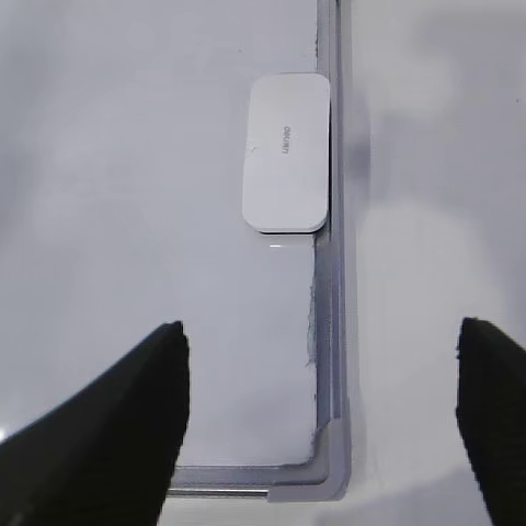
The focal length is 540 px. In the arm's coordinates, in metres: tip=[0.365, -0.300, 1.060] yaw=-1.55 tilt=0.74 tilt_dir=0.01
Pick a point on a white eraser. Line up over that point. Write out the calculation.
White eraser: pixel (285, 170)
Where the gripper would land: (308, 397)
Gap right in the picture ≈ -0.017 m
Gap up in the picture ≈ 0.156 m
Picture right, in the arm's axes = (cos(yaw), sin(yaw)) = (cos(-1.55), sin(-1.55)) = (0.021, -1.000)
Picture up, in the arm's axes = (-sin(yaw), cos(yaw)) = (1.000, 0.021)
Move = gap right × picture right + gap up × picture up = -0.017 × (0.021, -1.000) + 0.156 × (1.000, 0.021) = (0.156, 0.020) m
New position = tip + move = (0.365, -0.300) + (0.156, 0.020) = (0.521, -0.280) m
Length of the move = √(0.156² + 0.020²) = 0.157 m
Lined up before moving (within 0.02 m)? 0.157 ≥ 0.02, so no
